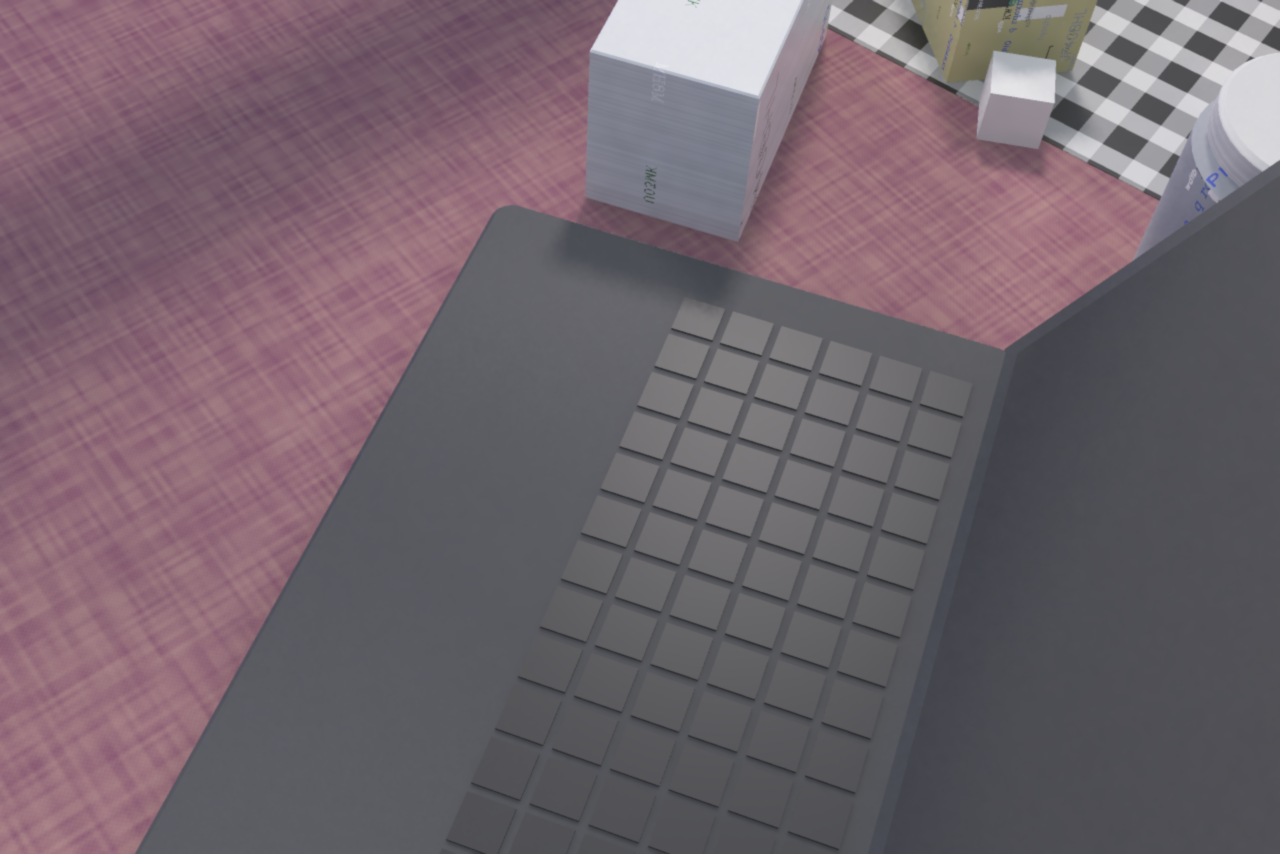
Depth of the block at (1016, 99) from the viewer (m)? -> 0.649
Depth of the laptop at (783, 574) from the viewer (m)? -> 0.528
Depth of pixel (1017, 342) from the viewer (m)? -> 0.585
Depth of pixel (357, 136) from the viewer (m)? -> 0.654
